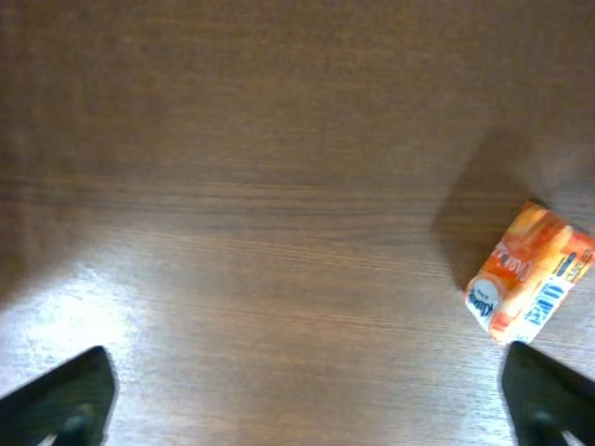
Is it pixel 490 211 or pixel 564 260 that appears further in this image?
pixel 490 211

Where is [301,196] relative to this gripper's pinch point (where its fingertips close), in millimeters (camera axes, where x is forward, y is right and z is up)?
(166, 1, 51)

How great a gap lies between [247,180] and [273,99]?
0.174 feet

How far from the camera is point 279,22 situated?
23.1 centimetres

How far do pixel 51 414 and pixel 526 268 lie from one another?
22.0 centimetres

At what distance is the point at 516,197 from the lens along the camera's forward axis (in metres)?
0.24

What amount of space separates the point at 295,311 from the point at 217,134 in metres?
0.13

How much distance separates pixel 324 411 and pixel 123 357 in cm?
16.2

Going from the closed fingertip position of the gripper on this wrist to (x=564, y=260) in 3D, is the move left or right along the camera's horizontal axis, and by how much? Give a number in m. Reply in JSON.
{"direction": "right", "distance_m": 0.134}

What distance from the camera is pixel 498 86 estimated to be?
228mm

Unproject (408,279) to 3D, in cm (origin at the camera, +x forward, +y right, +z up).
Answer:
(27.0, 7.5, -3.8)

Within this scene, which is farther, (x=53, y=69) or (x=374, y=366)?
(x=374, y=366)

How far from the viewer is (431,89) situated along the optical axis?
233mm

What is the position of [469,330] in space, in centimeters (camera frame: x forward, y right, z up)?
(27.7, 12.0, -7.5)

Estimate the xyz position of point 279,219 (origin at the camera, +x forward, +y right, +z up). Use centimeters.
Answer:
(26.7, -1.2, 0.2)

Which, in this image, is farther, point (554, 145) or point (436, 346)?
point (436, 346)

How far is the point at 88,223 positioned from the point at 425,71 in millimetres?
242

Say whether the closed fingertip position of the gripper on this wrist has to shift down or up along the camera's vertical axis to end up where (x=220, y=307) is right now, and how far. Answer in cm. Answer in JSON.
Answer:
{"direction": "down", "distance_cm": 2.7}

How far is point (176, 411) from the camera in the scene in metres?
0.33

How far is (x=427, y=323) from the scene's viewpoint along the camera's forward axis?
27.9 cm

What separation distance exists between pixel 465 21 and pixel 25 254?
330mm

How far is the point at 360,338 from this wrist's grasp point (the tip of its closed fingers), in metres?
0.20

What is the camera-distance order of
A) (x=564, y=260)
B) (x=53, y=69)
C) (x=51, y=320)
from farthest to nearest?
(x=51, y=320), (x=53, y=69), (x=564, y=260)

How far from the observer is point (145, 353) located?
0.31 meters

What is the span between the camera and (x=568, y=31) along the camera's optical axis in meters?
0.21

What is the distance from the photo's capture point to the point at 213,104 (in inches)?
9.82

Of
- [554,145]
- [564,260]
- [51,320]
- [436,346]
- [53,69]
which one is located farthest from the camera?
[51,320]
